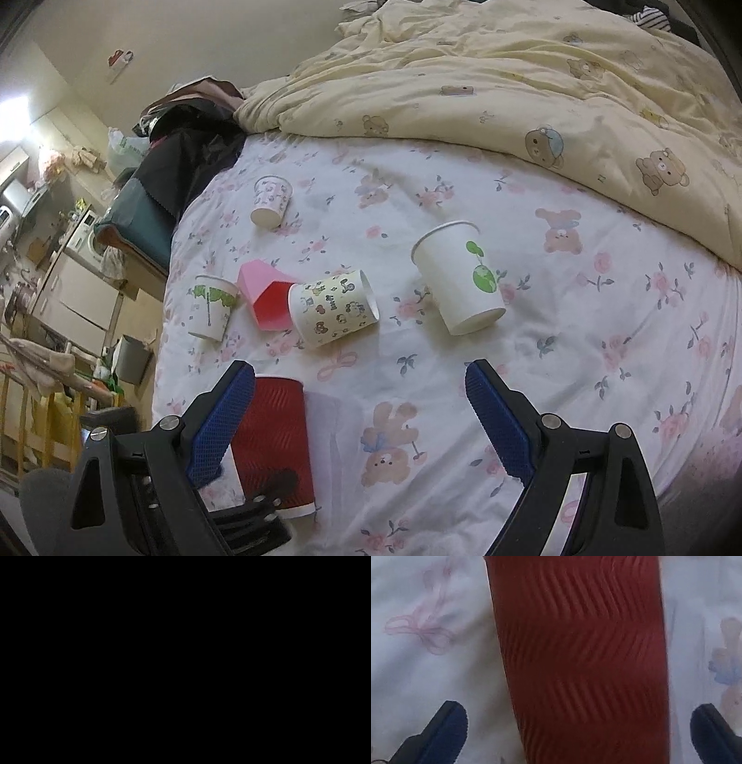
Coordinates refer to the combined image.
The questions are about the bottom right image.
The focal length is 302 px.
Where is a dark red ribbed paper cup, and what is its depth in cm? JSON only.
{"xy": [580, 657], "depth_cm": 10.2}
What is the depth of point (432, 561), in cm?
17.4
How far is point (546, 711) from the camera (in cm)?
10.6
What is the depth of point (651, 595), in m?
0.115
